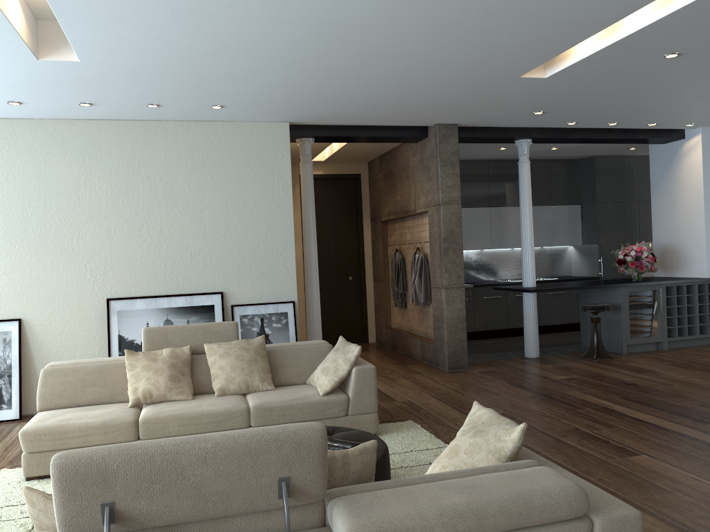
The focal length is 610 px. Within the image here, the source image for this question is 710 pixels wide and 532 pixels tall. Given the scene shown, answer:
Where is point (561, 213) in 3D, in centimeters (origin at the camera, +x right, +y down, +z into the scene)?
(364, -94, 1085)

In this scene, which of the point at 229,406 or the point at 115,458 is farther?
the point at 229,406

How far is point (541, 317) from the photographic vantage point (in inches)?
405

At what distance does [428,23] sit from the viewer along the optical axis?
4.13 m

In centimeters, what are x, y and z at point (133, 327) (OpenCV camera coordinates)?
(-230, 64, 639)

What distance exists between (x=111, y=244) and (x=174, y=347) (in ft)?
6.17

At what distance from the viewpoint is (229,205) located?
672cm

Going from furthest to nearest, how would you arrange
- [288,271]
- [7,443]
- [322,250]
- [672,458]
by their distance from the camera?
[322,250]
[288,271]
[7,443]
[672,458]

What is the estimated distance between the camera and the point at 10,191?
615 cm

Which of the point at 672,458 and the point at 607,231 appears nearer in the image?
the point at 672,458

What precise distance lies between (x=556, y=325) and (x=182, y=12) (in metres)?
8.39

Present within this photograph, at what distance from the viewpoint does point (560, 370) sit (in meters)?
7.26

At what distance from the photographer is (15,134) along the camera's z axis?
20.2 feet

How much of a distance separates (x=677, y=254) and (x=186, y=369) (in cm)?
724

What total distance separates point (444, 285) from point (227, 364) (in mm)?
3244

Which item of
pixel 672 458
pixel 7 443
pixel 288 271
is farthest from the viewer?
pixel 288 271

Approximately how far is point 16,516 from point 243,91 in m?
3.76

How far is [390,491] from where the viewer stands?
198cm

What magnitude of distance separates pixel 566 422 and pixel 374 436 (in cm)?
214

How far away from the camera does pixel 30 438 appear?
13.8 ft

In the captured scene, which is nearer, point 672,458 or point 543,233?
point 672,458

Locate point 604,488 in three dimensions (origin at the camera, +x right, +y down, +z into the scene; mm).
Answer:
(1494, 1332, 3686)

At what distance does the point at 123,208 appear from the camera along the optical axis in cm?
643
